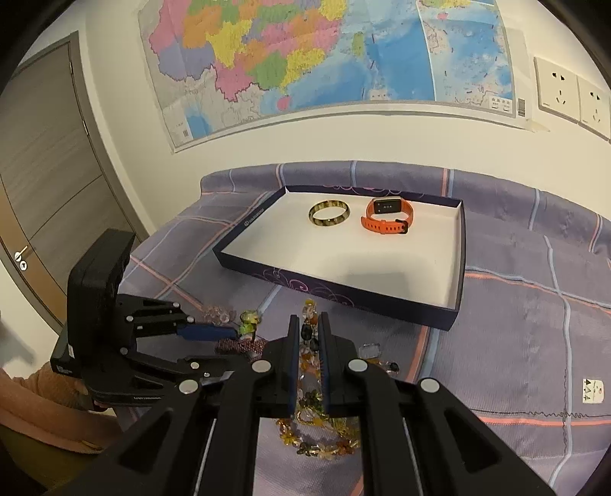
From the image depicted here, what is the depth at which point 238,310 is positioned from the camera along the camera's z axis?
253 mm

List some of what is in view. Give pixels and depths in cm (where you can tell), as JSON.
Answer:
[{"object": "dark purple tray", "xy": [343, 292], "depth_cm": 21.1}, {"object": "map", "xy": [324, 57]}, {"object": "amber bead necklace", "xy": [308, 343]}, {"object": "green charm", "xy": [249, 321], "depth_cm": 22.7}, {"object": "door", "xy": [45, 172]}, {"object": "orange watch", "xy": [387, 216]}]

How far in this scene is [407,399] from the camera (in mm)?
64

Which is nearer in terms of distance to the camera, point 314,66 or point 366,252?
point 366,252

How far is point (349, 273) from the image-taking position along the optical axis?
0.254 m

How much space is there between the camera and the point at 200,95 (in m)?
0.443

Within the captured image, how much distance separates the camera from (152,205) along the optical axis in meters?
1.074

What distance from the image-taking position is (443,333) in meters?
0.174

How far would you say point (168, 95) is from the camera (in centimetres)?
48.5

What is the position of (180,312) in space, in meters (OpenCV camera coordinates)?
(-0.130, 0.049, 0.212)

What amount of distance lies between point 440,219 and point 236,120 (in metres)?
0.479

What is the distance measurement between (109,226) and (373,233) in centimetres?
146.6

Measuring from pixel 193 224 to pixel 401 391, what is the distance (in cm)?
47.6

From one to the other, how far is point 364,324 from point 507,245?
216 millimetres

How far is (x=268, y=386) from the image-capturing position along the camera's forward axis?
0.070 m

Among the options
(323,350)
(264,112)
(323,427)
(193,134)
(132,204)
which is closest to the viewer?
(323,350)

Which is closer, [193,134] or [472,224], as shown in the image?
[472,224]

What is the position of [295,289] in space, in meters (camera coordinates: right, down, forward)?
(-0.013, 0.028, 0.255)
